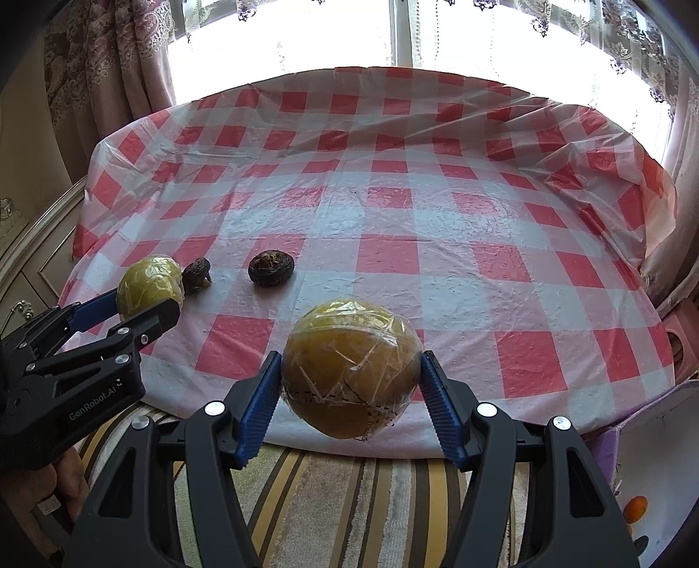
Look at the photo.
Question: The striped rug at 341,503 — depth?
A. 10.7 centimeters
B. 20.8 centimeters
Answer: A

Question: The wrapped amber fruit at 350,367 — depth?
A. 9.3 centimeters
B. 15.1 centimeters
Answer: A

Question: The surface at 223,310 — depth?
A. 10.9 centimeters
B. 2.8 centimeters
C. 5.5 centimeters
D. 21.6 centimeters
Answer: D

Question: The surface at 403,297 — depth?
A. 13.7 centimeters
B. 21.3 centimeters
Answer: B

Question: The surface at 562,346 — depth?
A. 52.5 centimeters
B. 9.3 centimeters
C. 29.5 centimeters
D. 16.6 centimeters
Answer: D

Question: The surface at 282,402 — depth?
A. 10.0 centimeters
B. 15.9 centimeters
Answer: B

